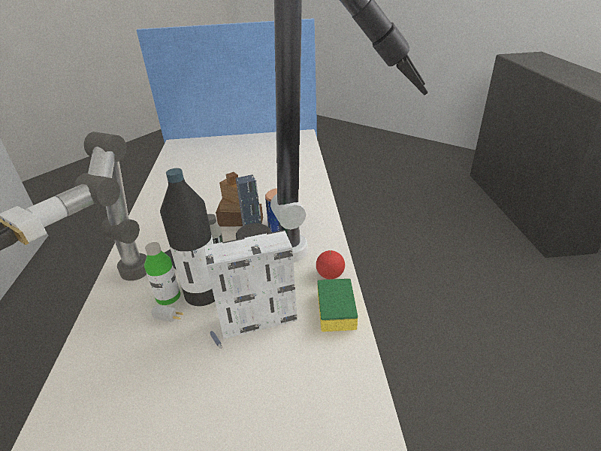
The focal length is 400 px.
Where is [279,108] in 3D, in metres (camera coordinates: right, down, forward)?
(-0.042, -0.236, 0.813)

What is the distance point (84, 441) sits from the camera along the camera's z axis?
0.658 meters

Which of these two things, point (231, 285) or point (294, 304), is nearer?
point (231, 285)

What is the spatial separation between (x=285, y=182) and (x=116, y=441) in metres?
0.574

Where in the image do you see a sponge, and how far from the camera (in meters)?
(336, 305), 0.825 meters

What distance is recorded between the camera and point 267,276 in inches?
29.93

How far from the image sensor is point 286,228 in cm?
94.9

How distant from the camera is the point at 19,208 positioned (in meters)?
0.709

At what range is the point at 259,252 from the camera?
28.66 inches

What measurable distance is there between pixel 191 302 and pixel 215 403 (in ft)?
0.840

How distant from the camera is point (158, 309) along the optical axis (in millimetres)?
856

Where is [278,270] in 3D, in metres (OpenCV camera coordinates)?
(-0.042, 0.084, 0.759)

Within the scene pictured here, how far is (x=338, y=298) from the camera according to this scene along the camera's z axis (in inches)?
33.18

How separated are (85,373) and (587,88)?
6.753 feet

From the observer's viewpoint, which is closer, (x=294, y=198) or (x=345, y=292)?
(x=345, y=292)

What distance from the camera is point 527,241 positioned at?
6.874ft

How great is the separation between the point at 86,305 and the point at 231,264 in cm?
42.4

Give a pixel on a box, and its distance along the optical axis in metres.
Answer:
[252,283], 0.758 metres

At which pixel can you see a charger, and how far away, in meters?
[165,313], 0.848 meters

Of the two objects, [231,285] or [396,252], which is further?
[396,252]

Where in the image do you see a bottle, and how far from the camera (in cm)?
(161, 275), 85.8 cm
